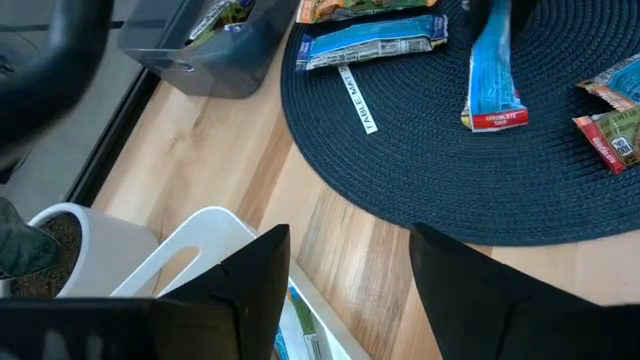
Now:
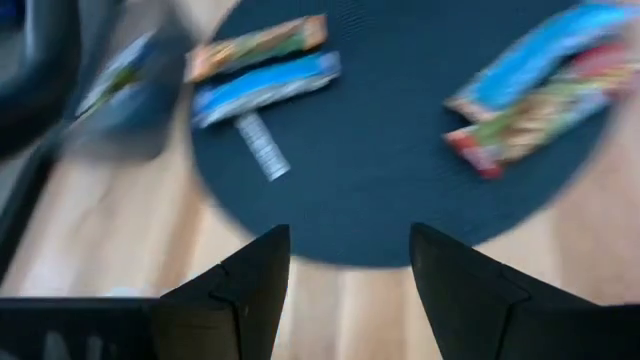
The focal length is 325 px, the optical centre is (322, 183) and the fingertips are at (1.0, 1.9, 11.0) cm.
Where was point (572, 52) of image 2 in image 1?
out of view
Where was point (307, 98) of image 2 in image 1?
[412, 60]
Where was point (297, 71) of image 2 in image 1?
[404, 30]
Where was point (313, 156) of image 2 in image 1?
[409, 119]
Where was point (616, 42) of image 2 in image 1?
out of view
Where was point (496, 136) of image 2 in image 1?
[630, 129]
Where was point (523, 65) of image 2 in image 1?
out of view
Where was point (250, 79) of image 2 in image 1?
[357, 31]
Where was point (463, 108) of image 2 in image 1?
[598, 92]
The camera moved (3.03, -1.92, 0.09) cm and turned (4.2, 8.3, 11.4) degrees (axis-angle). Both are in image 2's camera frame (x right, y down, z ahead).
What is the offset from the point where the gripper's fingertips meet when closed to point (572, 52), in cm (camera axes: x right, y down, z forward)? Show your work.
Same point in image 1: out of view, so can't triangulate
Depth: about 22.9 cm
Right of the camera: about 17.9 cm
Down from the camera: about -9.4 cm
Offset = (right, down, depth) - fingertips = (17.9, -9.4, 22.9) - (1.0, 1.9, 11.0) = (16.9, -11.3, 11.9) cm
Is that point where the fingertips would close? no
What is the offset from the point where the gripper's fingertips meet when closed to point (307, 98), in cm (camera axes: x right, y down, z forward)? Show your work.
Same point in image 1: (412, 60)
Lens distortion: small
Without the rotation = (412, 60) rotated by (-4.2, -8.3, -11.4) degrees = (339, 79)
Shift in x = 339 - 307 = 32 px
Pixels from centre = 339 - 322 = 17 px
Depth = (focal length * move right - pixels from centre * move ahead) / shift = (325 * 3.03 - 17 * 0.09) / 32 = (984.75 - 1.53) / 32 = 983.22 / 32 = 30.7 cm
Right of the camera = (x - centre x) * depth / focal length = (307 - 322) * 30.7 / 325 = -1.4 cm
Down from the camera = (y - centre y) * depth / focal length = (98 - 183) * 30.7 / 325 = -8.0 cm
Offset = (right, down, depth) - fingertips = (-1.4, -8.0, 30.7) - (1.0, 1.9, 11.0) = (-2.4, -9.9, 19.7) cm
Is that point where the fingertips would close? no
